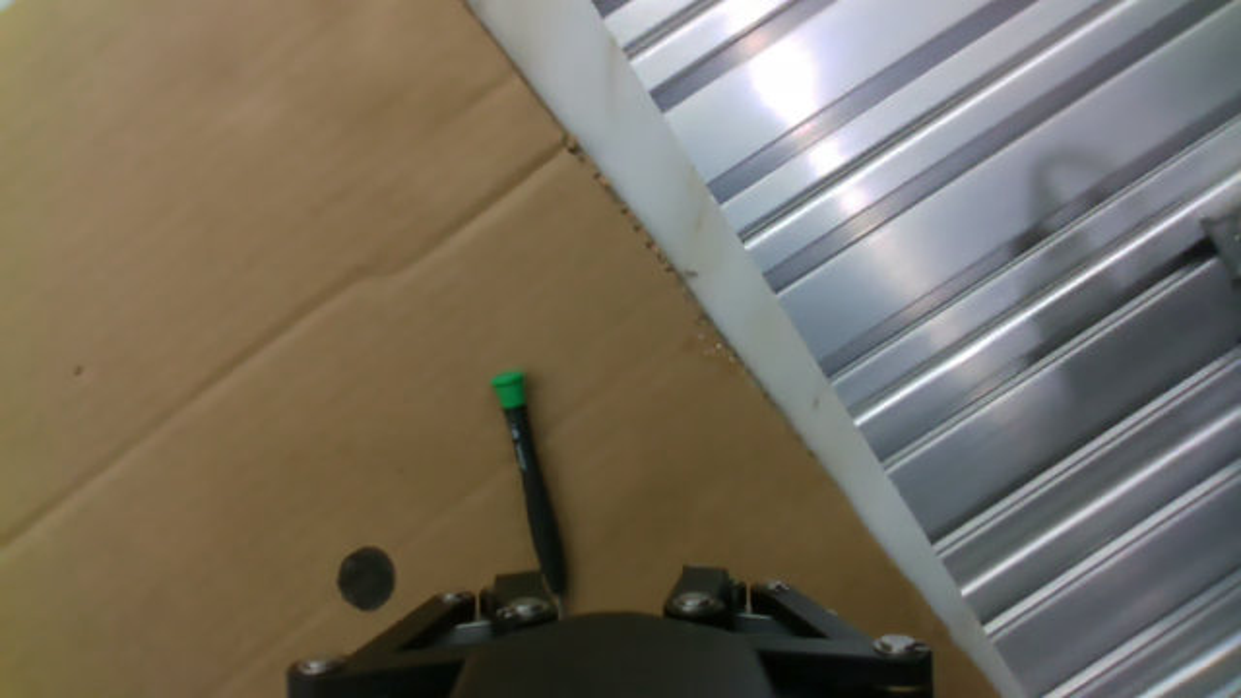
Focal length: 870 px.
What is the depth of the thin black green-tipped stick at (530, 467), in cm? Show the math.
Real span ≈ 8.4 cm
Edges: (505, 372), (563, 593)
Apparent span = √((563 - 505)² + (593 - 372)²) = 228 px
Depth = focal length · real span / apparent span = 870 · 8.4 / 228 = 32.1 cm
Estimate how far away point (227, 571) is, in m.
0.32
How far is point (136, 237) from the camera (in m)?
0.30
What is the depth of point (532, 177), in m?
0.31
